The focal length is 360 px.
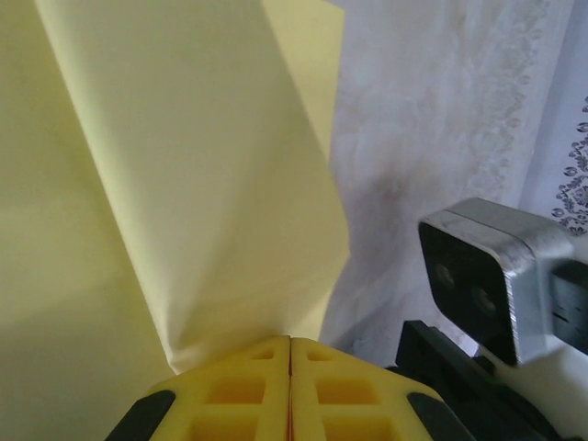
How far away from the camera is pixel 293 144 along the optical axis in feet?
0.281

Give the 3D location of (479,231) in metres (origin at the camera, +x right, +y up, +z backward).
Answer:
(0.056, -0.002, -0.106)

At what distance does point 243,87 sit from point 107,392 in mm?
66

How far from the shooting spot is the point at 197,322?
0.244 feet

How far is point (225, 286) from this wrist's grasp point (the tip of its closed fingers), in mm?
30

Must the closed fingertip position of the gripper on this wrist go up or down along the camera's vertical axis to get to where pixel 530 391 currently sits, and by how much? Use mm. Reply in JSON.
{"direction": "down", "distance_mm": 23}

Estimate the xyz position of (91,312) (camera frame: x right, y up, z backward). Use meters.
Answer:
(-0.035, -0.016, -0.063)

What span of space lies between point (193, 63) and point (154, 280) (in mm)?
39

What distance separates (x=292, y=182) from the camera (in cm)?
8.7

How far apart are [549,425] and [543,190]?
1.648 feet

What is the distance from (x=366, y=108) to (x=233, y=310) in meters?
0.078

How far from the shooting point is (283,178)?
0.084 metres

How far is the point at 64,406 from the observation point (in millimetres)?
64

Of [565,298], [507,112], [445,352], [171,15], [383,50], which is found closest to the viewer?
[171,15]

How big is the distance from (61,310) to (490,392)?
134 millimetres

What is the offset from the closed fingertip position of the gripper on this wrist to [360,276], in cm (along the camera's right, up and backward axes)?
(2.9, 1.3, -5.3)

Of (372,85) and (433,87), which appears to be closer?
(372,85)

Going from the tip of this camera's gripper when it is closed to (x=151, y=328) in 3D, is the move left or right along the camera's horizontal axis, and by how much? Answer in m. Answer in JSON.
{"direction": "left", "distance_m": 0.029}

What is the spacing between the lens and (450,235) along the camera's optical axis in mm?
110

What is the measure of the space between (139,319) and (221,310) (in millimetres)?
17

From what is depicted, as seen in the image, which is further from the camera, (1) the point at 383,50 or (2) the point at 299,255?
(1) the point at 383,50

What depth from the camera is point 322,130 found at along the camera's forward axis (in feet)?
0.331

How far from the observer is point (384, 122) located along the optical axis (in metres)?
0.130

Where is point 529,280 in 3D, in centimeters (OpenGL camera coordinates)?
(6.3, -1.5, -9.3)

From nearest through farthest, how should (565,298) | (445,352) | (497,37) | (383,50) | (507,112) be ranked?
(565,298)
(383,50)
(445,352)
(497,37)
(507,112)

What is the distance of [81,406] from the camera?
66 millimetres

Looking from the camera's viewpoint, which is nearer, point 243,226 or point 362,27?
point 243,226
